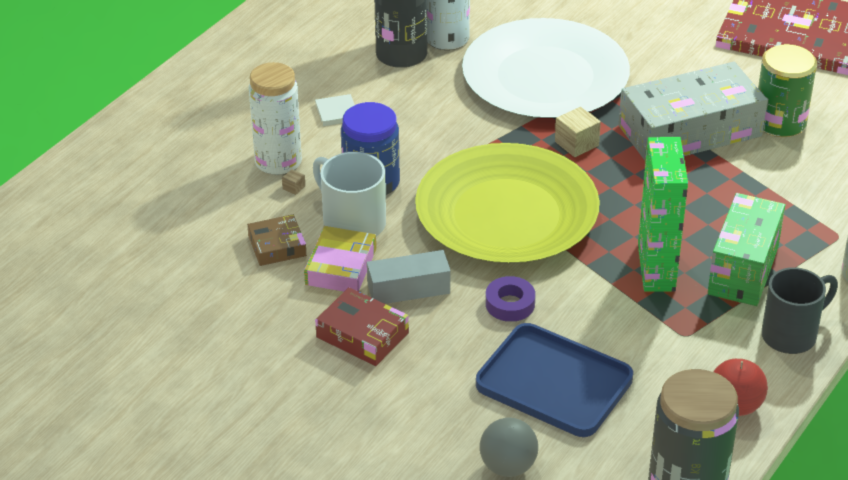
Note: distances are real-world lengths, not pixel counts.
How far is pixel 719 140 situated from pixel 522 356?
0.49 metres

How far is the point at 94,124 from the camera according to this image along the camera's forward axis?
258.3 cm

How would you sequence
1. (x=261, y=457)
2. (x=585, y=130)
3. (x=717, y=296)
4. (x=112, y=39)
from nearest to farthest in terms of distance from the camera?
1. (x=261, y=457)
2. (x=717, y=296)
3. (x=585, y=130)
4. (x=112, y=39)

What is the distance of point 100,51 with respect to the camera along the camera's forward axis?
12.941ft

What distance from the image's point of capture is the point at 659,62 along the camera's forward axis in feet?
8.81

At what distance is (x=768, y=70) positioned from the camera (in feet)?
8.18

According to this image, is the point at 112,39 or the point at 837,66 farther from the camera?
the point at 112,39

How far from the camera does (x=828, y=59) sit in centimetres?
265.7

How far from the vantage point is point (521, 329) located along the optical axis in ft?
7.41

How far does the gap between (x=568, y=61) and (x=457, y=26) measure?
0.17 meters

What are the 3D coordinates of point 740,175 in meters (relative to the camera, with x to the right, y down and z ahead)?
(0.428, -0.087, 2.490)

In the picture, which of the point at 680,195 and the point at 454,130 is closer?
the point at 680,195

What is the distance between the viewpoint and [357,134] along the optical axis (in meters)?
2.39

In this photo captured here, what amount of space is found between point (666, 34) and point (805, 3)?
219mm

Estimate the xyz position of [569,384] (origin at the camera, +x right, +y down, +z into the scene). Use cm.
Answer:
(17.3, 17.2, 219.7)

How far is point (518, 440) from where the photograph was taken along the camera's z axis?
6.731 feet

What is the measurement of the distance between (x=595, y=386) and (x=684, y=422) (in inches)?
9.97
